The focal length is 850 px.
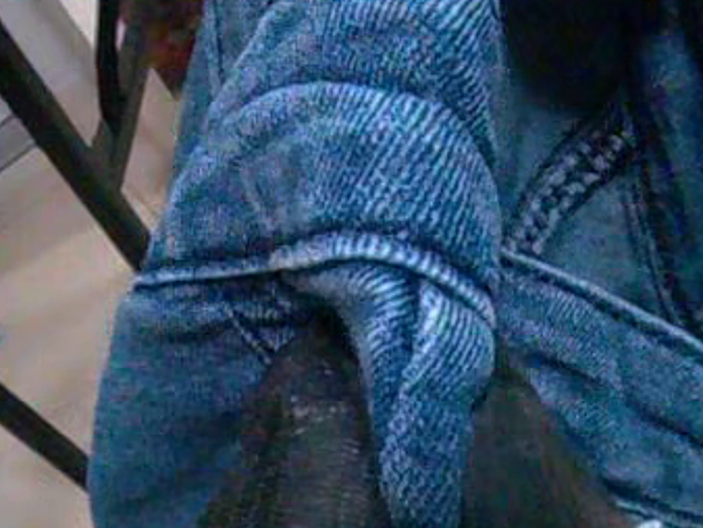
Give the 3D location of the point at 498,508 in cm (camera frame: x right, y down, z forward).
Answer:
(1.1, 1.8, 6.3)

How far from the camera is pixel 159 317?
102 mm

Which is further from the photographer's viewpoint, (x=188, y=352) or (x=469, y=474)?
(x=188, y=352)

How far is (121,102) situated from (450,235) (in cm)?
69.0

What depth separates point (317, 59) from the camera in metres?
0.084

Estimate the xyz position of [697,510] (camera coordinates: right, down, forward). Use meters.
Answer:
(0.048, 0.034, 0.119)

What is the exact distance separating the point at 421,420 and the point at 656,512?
69mm

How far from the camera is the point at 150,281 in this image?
10.4 centimetres

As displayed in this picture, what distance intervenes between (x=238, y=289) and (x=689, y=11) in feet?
0.237

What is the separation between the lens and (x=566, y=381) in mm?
117

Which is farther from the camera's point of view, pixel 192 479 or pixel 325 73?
pixel 192 479

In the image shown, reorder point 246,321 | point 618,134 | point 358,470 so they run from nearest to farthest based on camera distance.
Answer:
1. point 358,470
2. point 246,321
3. point 618,134

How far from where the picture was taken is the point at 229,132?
3.55 inches

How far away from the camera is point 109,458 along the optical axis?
0.399ft

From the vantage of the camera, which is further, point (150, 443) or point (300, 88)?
point (150, 443)

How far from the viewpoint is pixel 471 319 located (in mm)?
73

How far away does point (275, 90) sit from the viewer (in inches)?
3.39

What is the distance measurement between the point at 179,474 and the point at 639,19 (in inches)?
3.60

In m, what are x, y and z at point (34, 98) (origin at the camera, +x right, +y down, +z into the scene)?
(-0.235, -0.122, 0.626)

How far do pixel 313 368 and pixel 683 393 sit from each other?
0.062m

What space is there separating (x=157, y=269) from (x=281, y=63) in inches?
1.26

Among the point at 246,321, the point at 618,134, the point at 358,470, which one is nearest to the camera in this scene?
the point at 358,470

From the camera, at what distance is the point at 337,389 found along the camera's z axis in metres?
0.071
